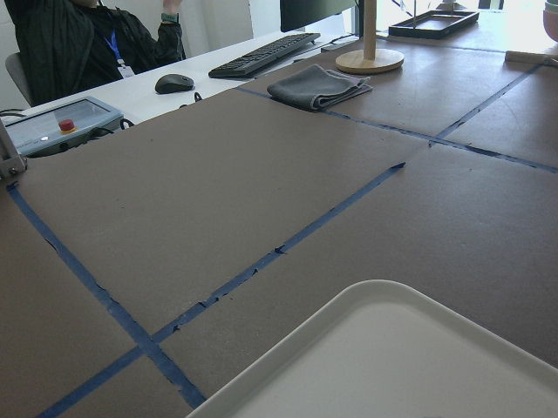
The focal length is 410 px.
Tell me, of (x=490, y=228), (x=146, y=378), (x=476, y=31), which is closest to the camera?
(x=146, y=378)

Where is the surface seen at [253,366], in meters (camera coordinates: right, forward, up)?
(-0.016, 0.242, -0.092)

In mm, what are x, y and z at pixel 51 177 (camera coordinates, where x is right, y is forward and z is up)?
(-293, 519, 44)

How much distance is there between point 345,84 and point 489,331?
0.497 m

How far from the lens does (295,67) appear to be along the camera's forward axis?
0.816 metres

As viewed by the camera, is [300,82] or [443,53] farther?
[443,53]

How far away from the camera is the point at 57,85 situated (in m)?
1.272

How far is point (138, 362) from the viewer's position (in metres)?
0.271

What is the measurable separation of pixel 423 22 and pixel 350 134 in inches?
23.91

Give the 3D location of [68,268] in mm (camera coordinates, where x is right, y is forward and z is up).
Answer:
(-188, 362, -51)

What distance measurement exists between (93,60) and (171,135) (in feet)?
2.948

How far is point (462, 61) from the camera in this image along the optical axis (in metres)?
0.743

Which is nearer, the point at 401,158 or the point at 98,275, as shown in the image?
the point at 98,275

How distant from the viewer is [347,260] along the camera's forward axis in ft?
1.093

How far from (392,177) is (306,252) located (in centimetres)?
14.9

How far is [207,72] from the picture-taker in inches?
47.66

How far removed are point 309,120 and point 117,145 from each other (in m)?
0.277

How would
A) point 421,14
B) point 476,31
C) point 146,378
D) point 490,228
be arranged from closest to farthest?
point 146,378
point 490,228
point 476,31
point 421,14

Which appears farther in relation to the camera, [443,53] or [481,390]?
[443,53]

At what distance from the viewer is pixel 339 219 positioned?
38.0 cm

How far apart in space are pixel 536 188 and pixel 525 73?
14.50 inches

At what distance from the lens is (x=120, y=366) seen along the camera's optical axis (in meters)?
0.269

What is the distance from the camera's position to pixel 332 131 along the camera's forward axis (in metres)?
0.545
